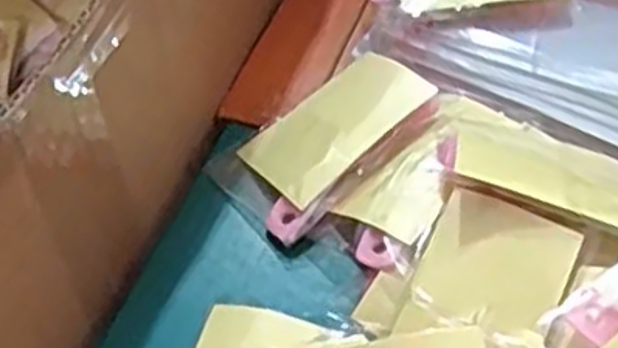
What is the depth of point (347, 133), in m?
0.45
